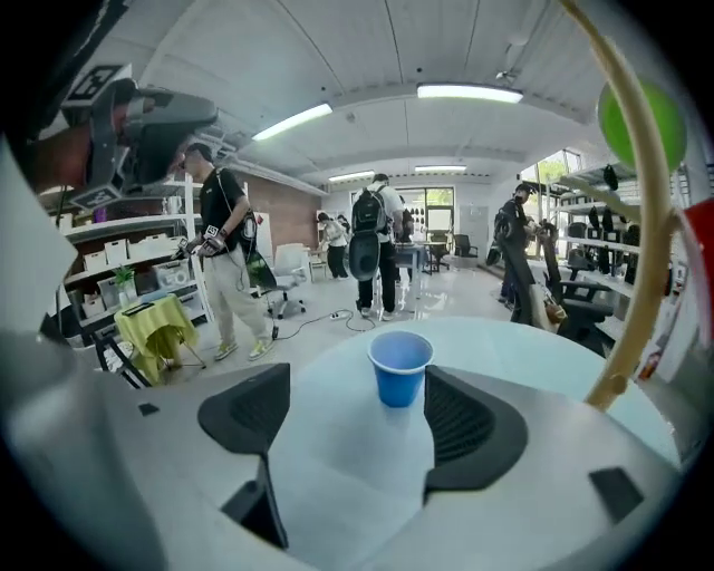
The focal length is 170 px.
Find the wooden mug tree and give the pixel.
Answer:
[652, 248]

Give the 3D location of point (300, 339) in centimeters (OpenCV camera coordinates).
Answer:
(-54.5, 56.6, 159.5)

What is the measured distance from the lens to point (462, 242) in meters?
4.258

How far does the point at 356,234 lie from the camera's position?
1.557 m

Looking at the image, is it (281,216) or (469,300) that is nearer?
(469,300)

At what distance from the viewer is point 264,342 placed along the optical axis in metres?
1.392

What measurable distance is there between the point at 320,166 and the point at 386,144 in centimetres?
171.8

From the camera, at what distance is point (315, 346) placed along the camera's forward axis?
4.887 feet

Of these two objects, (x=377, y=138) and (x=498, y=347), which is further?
(x=377, y=138)

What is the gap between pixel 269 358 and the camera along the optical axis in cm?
130.2

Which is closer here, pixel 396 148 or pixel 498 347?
pixel 498 347

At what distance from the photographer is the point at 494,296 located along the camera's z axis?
7.766 ft

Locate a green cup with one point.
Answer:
(666, 122)

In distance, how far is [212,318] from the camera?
191.3 centimetres

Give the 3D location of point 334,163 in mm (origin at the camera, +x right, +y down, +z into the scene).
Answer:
(-518, -2922, 3614)

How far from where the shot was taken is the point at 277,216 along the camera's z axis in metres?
3.974

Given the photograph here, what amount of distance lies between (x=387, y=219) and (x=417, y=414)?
63.32 inches

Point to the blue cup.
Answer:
[399, 366]

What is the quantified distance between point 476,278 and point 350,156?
4121 millimetres

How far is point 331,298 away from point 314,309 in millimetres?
467
